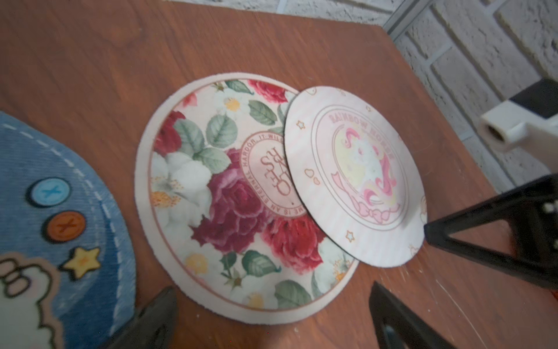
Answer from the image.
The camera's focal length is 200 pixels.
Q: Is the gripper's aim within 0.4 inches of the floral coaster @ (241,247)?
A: No
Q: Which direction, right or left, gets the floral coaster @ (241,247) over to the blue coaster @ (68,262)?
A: left
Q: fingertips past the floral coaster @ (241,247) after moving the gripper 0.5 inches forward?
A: No
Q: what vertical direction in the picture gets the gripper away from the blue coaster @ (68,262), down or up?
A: down
